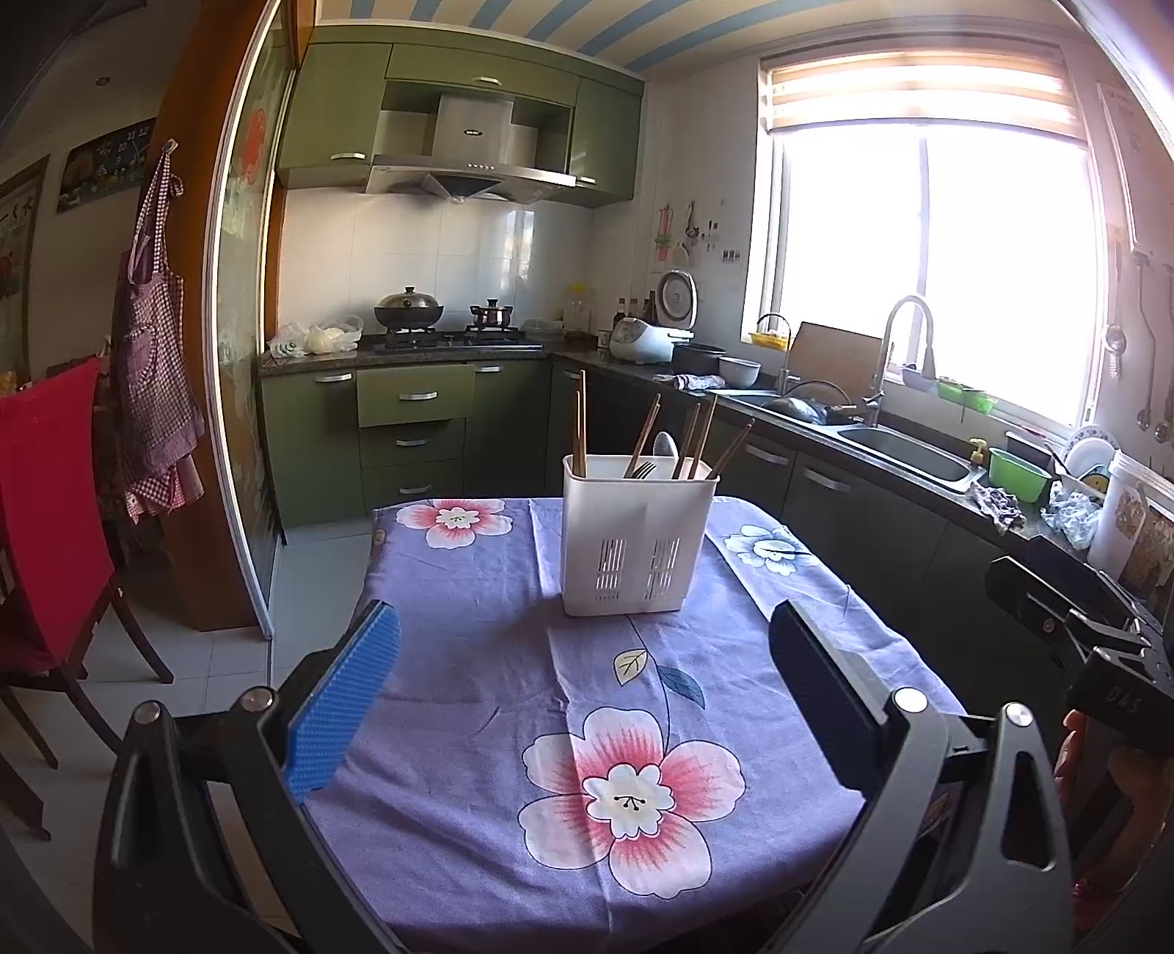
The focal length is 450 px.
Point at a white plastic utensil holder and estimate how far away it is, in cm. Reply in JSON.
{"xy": [639, 533], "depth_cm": 41.9}
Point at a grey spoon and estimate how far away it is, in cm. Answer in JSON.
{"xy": [665, 445], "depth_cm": 46.5}
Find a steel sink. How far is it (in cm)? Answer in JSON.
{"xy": [907, 452], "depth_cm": 104.7}
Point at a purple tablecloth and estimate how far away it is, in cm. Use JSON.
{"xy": [470, 661], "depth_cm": 37.8}
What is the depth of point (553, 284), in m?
2.42
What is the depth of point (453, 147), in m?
1.57
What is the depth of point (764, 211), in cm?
154.5
